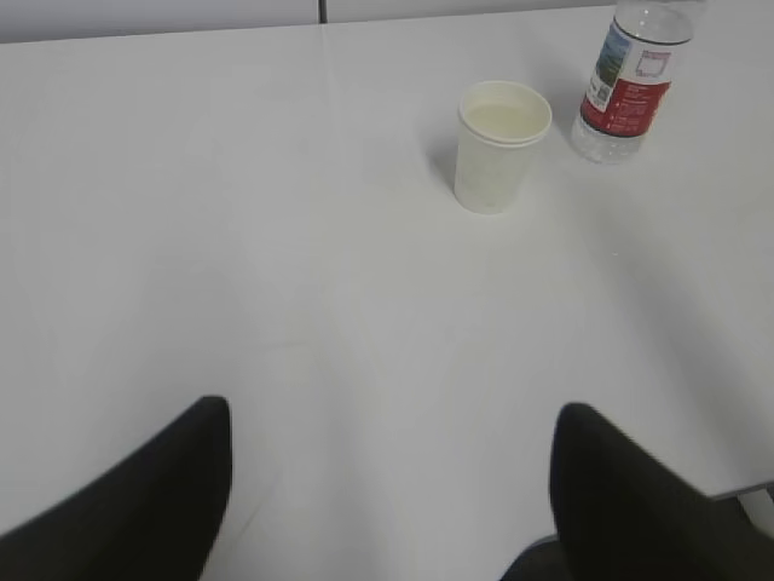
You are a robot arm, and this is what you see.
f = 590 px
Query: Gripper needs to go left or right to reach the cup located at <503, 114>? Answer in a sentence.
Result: To bring the tool in line with the cup located at <503, 114>, nudge it right.
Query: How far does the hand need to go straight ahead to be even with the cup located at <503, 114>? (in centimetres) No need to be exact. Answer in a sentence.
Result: The remaining forward travel before the fingers are even with the cup located at <503, 114> is 38 centimetres.
